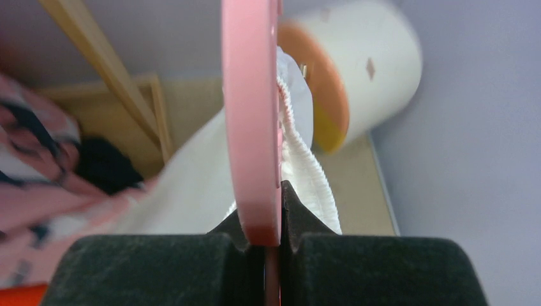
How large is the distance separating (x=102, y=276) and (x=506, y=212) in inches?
19.94

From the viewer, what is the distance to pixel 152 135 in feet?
1.666

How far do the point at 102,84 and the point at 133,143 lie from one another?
0.447ft

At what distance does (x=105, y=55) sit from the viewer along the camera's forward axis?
302 millimetres

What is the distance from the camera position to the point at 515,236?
383mm

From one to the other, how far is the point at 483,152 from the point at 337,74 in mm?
254

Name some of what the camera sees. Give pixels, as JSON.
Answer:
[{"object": "smooth pink hanger", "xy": [250, 115]}]

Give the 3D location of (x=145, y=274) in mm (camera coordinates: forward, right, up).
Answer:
(32, -15, -13)

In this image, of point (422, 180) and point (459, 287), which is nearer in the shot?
point (459, 287)

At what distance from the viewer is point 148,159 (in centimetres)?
55.0

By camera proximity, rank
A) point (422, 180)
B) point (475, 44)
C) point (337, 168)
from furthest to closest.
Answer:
point (337, 168) > point (422, 180) > point (475, 44)

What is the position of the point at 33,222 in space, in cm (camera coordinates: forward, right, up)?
(31.0, -27.5, -7.4)

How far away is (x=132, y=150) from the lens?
0.552 meters

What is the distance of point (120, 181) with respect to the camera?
0.453 meters

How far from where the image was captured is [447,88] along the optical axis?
1.518 ft

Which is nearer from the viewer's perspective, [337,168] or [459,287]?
[459,287]

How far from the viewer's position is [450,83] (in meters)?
0.456

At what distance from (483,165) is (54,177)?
0.621m
